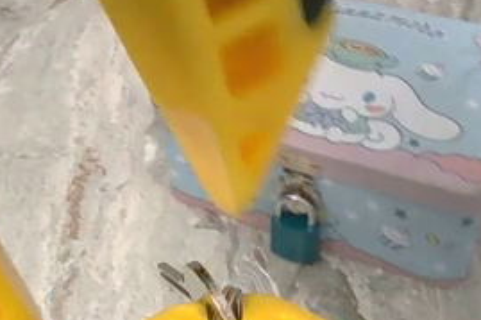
The camera sees the small teal padlock at a depth of 356 millimeters.
The real-world width of the small teal padlock is close to 25 millimeters.
